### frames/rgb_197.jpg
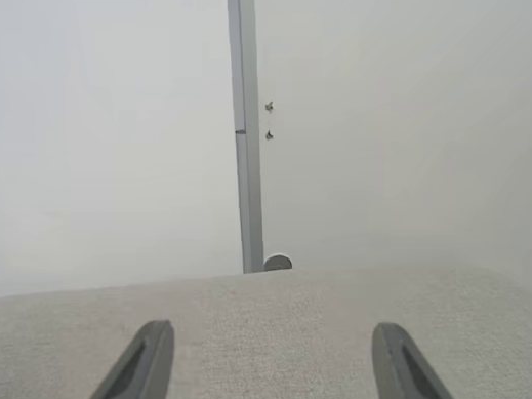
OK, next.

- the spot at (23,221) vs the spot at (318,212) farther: the spot at (318,212)
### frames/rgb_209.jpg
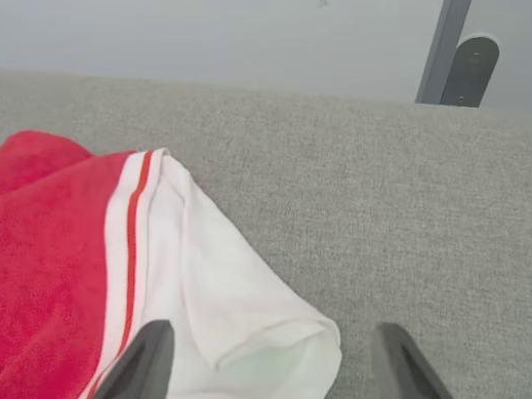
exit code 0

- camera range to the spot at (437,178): 262 mm
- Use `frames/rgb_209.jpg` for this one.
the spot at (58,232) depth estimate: 215 mm
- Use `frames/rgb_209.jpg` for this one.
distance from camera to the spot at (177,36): 489 mm
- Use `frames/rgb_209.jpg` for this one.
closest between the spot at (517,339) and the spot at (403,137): the spot at (517,339)
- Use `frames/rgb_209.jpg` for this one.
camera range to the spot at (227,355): 171 mm
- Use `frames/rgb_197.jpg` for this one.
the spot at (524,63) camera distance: 730 mm
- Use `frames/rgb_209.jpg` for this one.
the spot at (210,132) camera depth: 286 mm
